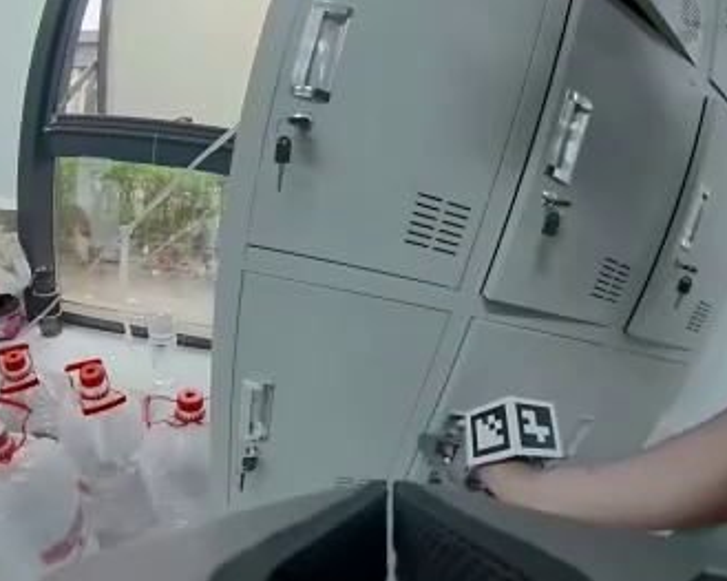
range point 113,281 to the lower-row locker door at 573,365 (inches) = 61.0
the lower-row locker door at 573,365 observed depth (inches) = 18.7
point 113,281 or point 469,425 in front = point 469,425
farther object (point 149,93 | point 544,286) = point 149,93
